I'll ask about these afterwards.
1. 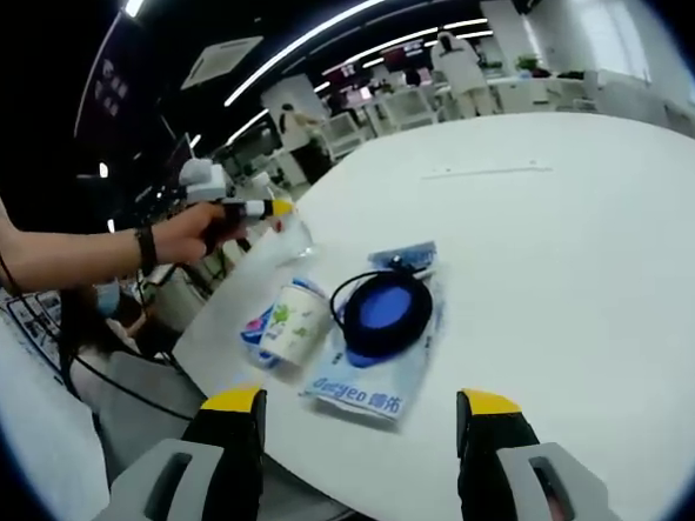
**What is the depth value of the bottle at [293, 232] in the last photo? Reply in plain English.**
It's about 18.3 inches away.

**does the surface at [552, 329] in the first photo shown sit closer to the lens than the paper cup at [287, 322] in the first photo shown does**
yes

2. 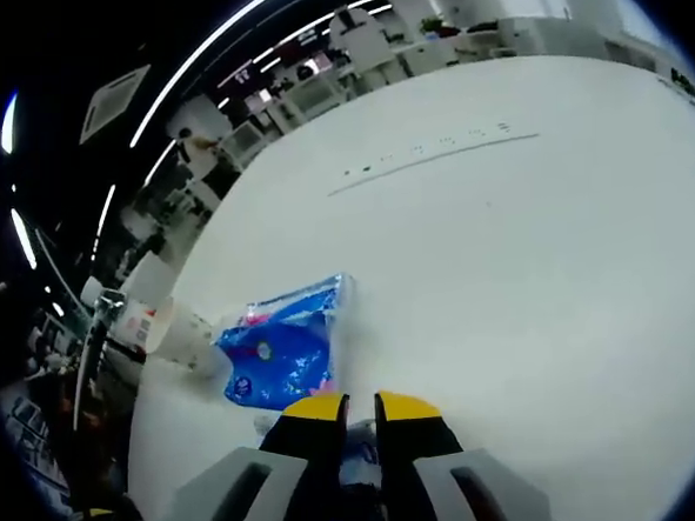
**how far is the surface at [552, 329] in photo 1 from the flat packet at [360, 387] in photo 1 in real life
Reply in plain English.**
roughly 7.5 inches

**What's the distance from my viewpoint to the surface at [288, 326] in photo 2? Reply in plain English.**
Approximately 7.3 inches.

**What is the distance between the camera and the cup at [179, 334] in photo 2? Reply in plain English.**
7.4 inches from the camera.

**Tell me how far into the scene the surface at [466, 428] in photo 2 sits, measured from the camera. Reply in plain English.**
The camera is 4.0 inches from the surface at [466, 428] in photo 2.

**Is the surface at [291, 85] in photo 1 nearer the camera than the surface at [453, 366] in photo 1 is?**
no

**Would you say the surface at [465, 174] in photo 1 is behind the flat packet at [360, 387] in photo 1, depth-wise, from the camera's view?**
yes

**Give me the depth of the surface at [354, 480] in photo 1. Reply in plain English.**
Roughly 5.9 inches from the viewpoint.

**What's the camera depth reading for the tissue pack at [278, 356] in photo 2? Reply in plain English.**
Somewhere near 7.5 inches.

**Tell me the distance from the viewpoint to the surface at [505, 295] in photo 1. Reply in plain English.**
The depth is 8.8 inches.

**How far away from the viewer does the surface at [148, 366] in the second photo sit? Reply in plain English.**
I'd estimate 13.9 inches.

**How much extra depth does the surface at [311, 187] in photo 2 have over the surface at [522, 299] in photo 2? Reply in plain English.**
Just about 10.1 inches.

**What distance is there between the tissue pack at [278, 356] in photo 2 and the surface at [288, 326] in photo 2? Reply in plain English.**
About 1.2 inches.

